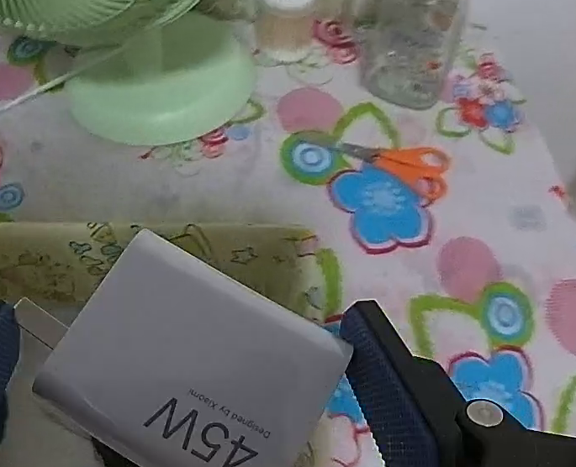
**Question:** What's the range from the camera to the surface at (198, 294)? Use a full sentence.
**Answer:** Along the camera's viewing axis, the surface at (198, 294) is 0.110 meters out.

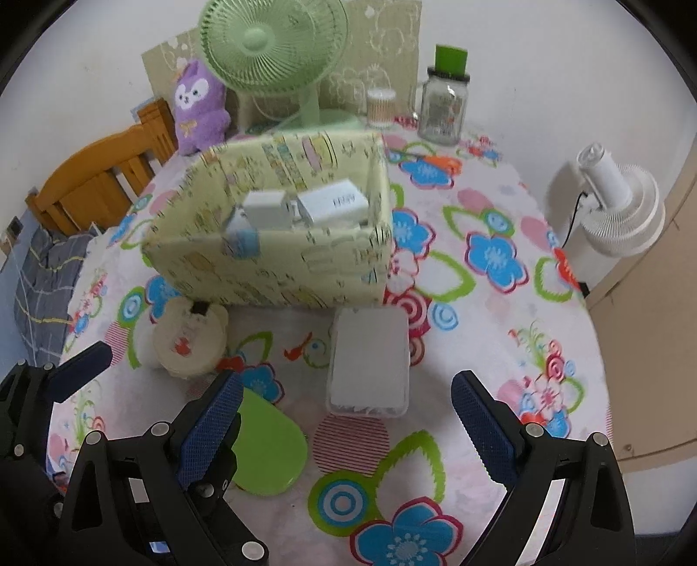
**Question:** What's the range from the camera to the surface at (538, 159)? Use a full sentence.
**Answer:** Along the camera's viewing axis, the surface at (538, 159) is 0.509 meters out.

